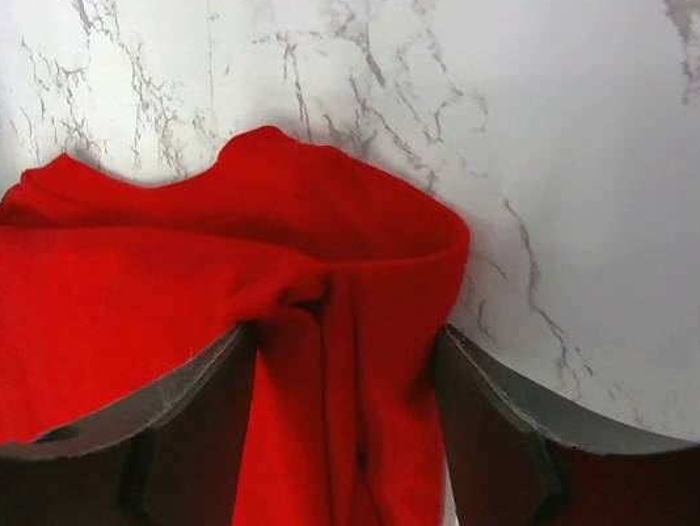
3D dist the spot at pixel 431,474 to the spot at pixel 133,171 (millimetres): 169
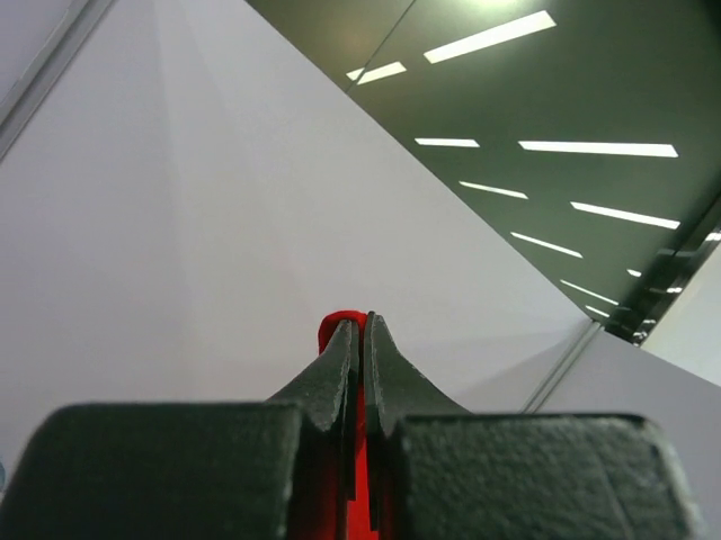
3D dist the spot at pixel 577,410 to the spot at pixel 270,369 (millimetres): 722
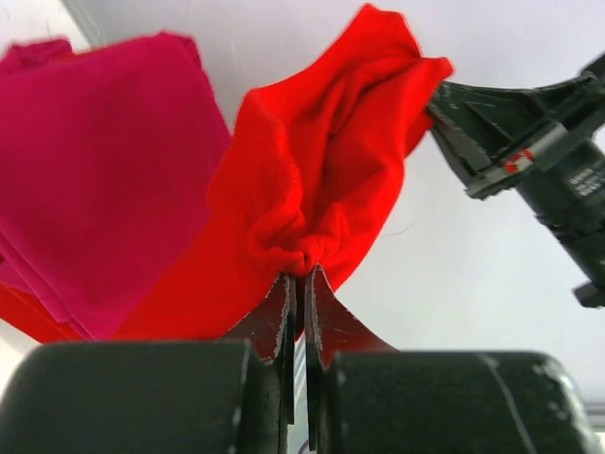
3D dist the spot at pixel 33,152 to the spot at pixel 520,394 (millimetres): 309
